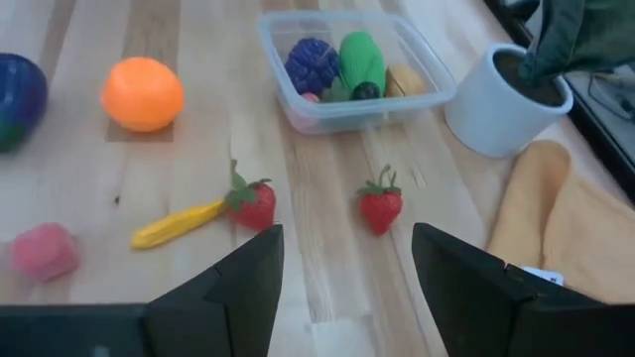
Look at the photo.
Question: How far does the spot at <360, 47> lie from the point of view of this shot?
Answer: approx. 12.0 inches

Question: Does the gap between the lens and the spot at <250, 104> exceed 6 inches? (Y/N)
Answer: Y

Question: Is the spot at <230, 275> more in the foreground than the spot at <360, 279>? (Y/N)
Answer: Y

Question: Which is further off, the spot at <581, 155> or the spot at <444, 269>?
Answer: the spot at <581, 155>

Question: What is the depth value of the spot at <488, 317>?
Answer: approx. 2.6 inches

